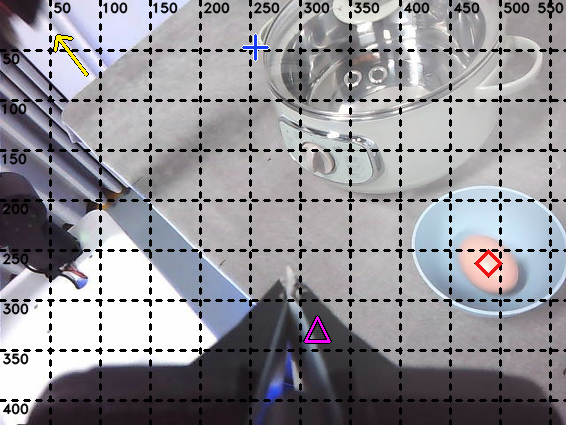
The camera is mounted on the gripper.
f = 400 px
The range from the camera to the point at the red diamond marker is 35 centimeters.
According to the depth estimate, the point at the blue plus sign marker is 69 centimeters from the camera.
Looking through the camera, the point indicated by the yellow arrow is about 129 centimeters away.
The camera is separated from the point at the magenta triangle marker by 9 centimeters.
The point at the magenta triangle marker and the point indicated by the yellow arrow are 153 centimeters apart.
